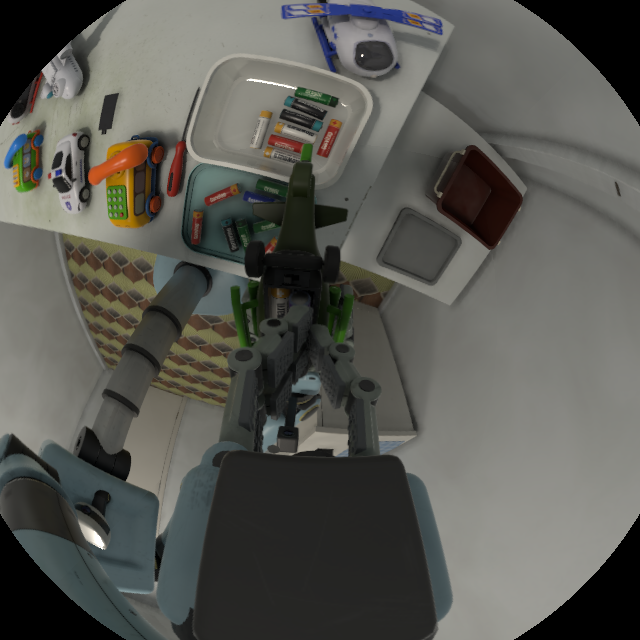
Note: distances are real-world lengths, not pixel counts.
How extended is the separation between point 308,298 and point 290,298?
1.2cm

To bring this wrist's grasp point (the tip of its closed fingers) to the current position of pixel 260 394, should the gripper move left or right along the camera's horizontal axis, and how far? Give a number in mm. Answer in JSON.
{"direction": "left", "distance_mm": 22}

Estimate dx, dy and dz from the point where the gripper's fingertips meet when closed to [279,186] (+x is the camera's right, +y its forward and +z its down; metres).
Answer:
(-0.041, 0.089, -0.174)

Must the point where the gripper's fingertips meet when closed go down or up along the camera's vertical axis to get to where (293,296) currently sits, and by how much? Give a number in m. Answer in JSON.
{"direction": "up", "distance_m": 0.029}

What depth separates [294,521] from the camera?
2.2 centimetres

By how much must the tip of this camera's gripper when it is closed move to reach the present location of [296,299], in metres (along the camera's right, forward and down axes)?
(-0.007, -0.001, -0.027)

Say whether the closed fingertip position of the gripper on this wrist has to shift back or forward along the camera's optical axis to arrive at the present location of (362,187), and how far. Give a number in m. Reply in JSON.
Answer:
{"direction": "forward", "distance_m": 0.105}

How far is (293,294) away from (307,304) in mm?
12

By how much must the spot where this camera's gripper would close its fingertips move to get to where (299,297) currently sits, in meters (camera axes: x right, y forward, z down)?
(-0.005, 0.001, -0.028)

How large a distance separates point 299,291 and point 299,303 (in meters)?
0.01

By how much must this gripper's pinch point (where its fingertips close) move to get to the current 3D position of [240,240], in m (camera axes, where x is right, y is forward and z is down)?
(-0.104, 0.146, -0.126)

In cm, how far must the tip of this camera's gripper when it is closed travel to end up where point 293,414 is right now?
15.0

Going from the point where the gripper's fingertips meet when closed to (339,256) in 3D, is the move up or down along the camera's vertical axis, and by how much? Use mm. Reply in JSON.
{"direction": "up", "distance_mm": 49}

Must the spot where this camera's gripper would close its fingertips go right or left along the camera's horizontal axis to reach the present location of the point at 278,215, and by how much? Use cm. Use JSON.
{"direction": "left", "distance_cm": 2.1}

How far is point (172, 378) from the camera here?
72.68 inches

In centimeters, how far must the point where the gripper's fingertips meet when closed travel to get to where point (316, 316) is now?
2.3

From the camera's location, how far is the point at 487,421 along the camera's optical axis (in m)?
0.50

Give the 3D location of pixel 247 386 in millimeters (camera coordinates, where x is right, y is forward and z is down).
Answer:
(-26, 76, 24)

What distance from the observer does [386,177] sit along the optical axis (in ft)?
1.58

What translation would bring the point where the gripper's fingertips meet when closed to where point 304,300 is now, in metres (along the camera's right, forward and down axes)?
(-0.002, -0.001, -0.026)
